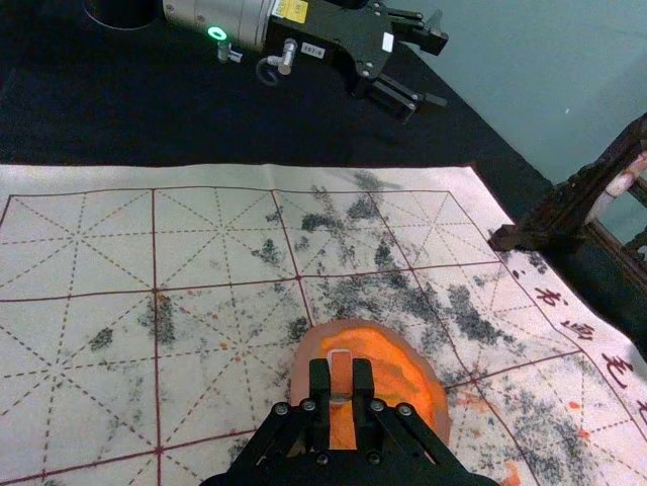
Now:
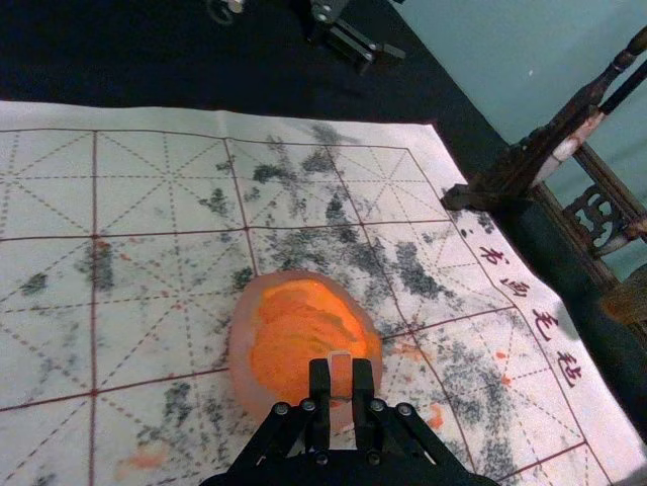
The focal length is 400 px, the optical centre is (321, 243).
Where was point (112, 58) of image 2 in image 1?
[166, 122]
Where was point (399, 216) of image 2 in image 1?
[448, 259]
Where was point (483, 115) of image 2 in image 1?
[521, 155]
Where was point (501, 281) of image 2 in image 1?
[563, 324]
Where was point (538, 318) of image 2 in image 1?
[609, 363]
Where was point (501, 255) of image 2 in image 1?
[559, 296]
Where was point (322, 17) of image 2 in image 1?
[366, 73]
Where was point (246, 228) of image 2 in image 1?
[298, 277]
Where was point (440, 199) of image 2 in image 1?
[487, 241]
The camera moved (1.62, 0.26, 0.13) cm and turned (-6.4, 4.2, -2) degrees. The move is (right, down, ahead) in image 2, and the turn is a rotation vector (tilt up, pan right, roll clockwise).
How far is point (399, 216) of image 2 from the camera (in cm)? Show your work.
Same point in image 1: (448, 259)
Lens distortion: small
With the camera's turn undone = (448, 259) rotated by (6.4, -4.2, 2) degrees = (417, 218)
Parallax in x = 417 - 399 = 18 px
Pixels from centre = 417 - 321 = 96 px
Depth = (focal length * move right - pixels from centre * move ahead) / parallax = (400 * 1.62 - 96 * 0.13) / 18 = (648 - 12.48) / 18 = 635.52 / 18 = 35.3 cm
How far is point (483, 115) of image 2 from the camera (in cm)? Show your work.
Same point in image 1: (521, 155)
Lens distortion: small
With the camera's turn undone = (521, 155) rotated by (6.4, -4.2, 2) degrees = (495, 117)
Parallax in x = 495 - 483 = 12 px
Pixels from centre = 495 - 321 = 174 px
Depth = (focal length * move right - pixels from centre * move ahead) / parallax = (400 * 1.62 - 174 * 0.13) / 12 = (648 - 22.62) / 12 = 625.38 / 12 = 52.1 cm
